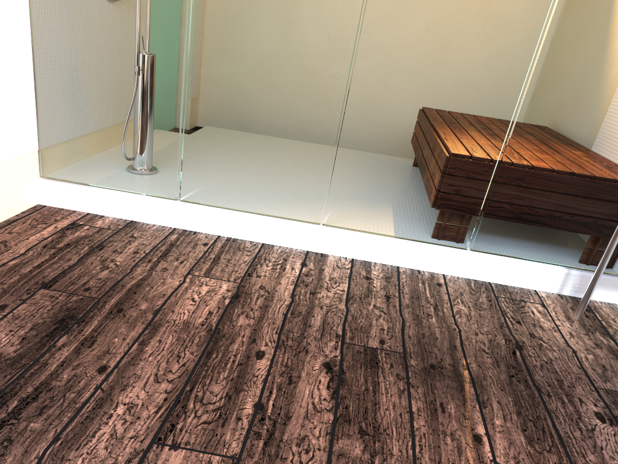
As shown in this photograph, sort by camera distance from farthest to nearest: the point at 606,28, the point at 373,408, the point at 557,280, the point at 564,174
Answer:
the point at 557,280, the point at 564,174, the point at 606,28, the point at 373,408

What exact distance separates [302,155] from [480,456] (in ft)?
4.65

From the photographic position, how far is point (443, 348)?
73.7 inches

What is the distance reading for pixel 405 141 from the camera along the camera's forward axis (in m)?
2.26

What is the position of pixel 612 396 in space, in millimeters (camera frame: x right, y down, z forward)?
(996, 467, 1753)

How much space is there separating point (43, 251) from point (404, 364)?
57.4 inches

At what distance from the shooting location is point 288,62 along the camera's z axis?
7.19ft

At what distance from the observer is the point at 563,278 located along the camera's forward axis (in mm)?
2416

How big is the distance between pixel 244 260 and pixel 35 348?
0.94 m

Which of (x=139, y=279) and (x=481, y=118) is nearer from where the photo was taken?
(x=139, y=279)

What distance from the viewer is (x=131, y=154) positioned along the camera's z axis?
243 centimetres

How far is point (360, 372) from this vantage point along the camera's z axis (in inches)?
66.0

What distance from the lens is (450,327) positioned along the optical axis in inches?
79.6

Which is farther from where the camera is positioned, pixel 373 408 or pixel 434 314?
pixel 434 314

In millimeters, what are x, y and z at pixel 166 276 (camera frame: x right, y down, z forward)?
(-552, 89, 2069)

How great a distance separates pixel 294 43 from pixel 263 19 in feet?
0.50

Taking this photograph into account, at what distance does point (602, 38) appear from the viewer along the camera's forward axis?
2022 mm

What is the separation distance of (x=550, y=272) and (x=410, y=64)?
3.66 ft

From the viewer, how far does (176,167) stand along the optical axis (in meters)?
2.43

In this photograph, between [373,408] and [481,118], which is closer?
[373,408]

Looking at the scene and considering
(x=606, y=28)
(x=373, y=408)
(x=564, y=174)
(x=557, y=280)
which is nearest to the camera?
(x=373, y=408)

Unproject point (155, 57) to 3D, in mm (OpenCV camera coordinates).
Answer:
(-644, -823, 2244)

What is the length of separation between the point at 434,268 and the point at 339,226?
18.9 inches
